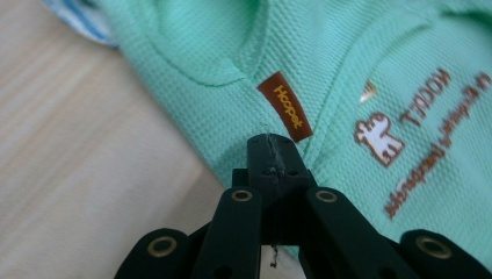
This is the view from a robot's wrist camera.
The actual length of the orange label at (275, 90) is close to three centimetres.
The distance from the camera to the orange label at (275, 90) comes out to ten centimetres.
In this image, the depth of the cloth at (397, 149) is roughly eleven centimetres.
